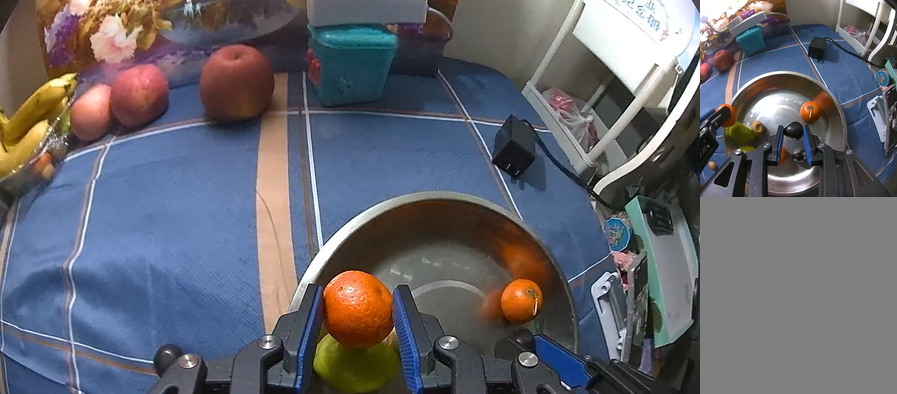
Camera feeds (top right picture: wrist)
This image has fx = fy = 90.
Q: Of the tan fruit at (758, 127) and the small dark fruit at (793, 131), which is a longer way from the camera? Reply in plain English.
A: The tan fruit, I'd say.
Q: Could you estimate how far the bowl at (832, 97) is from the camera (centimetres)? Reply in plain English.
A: 15.5 centimeters from the camera.
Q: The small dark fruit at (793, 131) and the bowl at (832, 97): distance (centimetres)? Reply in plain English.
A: About 8.9 centimeters apart.
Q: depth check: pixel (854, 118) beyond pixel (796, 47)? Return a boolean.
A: False
